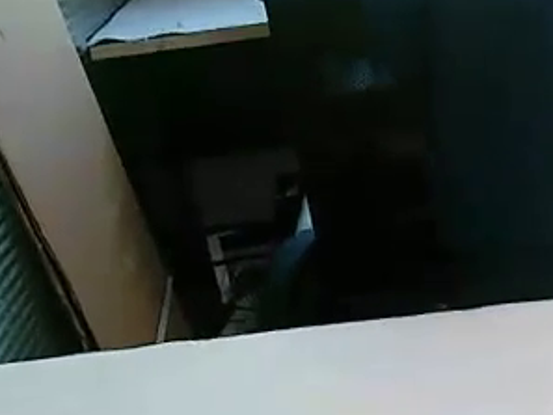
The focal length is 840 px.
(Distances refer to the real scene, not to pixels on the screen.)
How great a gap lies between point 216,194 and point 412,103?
148.1cm

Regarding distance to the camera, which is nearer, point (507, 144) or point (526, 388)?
point (526, 388)

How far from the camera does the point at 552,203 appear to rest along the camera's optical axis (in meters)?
0.559

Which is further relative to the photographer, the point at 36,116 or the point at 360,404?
the point at 36,116

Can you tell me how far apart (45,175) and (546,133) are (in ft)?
3.583

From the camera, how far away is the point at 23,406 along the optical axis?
528 millimetres

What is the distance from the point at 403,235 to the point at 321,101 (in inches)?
5.03

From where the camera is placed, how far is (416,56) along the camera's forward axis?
22.51 inches

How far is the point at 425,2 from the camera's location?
1.796 feet

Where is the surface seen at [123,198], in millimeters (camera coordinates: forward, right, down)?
(1843, -327, -18)

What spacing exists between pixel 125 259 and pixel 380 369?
136.1 centimetres

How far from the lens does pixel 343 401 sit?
0.462 metres

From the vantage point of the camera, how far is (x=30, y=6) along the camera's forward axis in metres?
1.563

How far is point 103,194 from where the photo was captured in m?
1.723

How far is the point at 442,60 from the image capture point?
0.549m

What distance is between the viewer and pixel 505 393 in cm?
44.0

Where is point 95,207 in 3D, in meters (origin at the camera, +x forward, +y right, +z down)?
(1.675, -0.351, 0.002)

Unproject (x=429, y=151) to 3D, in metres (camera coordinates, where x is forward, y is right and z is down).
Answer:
(0.596, 0.109, -0.040)

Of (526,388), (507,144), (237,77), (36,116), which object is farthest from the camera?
(237,77)

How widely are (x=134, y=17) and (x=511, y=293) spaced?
169.4 centimetres

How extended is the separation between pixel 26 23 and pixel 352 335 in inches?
46.66

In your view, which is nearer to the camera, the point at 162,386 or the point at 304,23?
the point at 162,386

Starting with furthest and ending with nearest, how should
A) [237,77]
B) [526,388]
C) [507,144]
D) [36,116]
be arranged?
1. [237,77]
2. [36,116]
3. [507,144]
4. [526,388]
